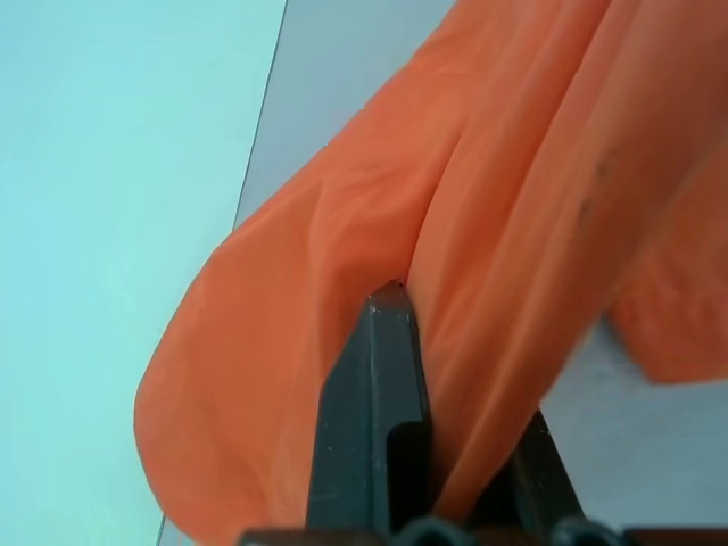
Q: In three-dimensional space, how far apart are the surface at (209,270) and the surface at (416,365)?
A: The vector from the surface at (209,270) to the surface at (416,365) has a length of 103 millimetres.
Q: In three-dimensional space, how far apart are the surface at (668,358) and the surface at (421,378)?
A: The vector from the surface at (668,358) to the surface at (421,378) has a length of 121 millimetres.
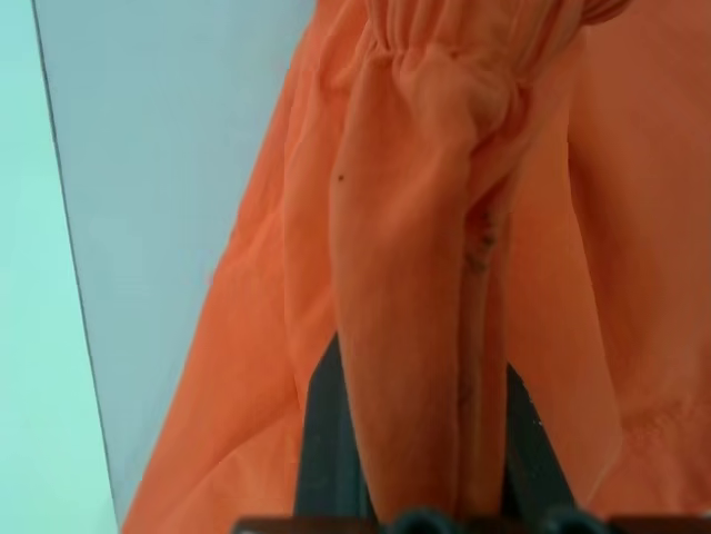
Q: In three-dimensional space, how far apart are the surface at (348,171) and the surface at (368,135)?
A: The vector from the surface at (348,171) to the surface at (368,135) has a length of 7 millimetres.
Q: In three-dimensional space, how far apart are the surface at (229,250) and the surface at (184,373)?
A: The vector from the surface at (229,250) to the surface at (184,373) has a length of 48 millimetres.
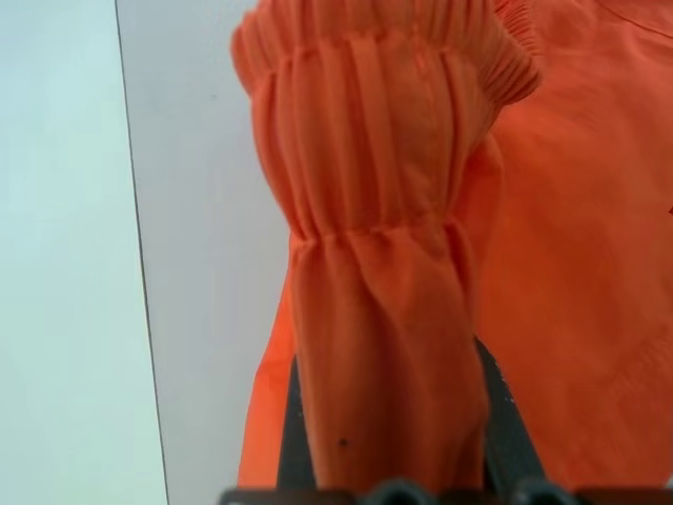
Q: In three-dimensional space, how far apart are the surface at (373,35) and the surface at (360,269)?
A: The vector from the surface at (373,35) to the surface at (360,269) has a length of 39 millimetres.
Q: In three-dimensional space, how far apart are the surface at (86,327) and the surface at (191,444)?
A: The vector from the surface at (86,327) to the surface at (191,444) has a length of 119 millimetres.
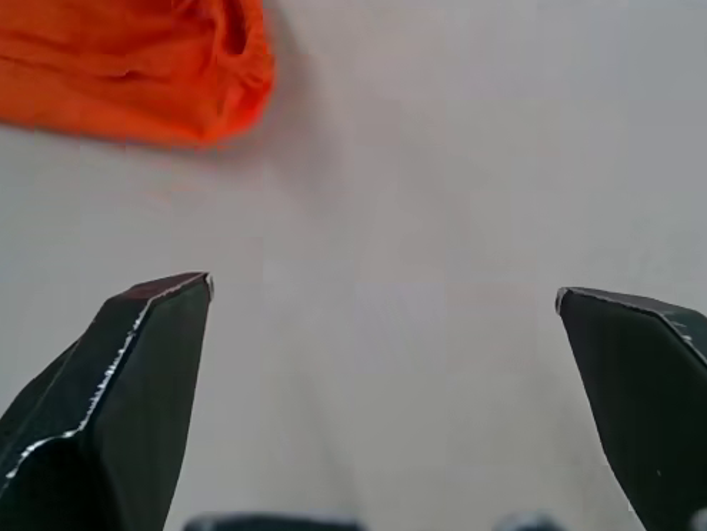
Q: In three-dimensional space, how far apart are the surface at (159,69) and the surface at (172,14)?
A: The vector from the surface at (159,69) to the surface at (172,14) has a length of 34 millimetres.
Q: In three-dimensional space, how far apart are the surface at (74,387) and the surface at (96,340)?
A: The vector from the surface at (74,387) to the surface at (96,340) has a length of 7 millimetres.
